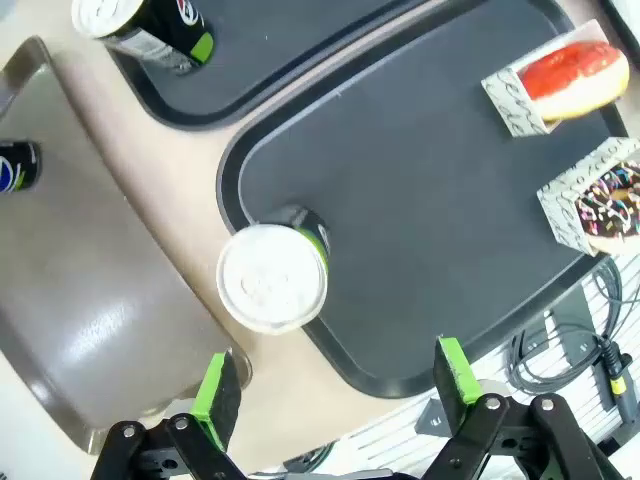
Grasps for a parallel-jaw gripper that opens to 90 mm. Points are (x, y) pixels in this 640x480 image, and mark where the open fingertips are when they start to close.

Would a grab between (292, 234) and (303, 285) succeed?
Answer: No

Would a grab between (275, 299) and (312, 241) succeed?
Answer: No

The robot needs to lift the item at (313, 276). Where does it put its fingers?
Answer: [[215, 235], [341, 291]]

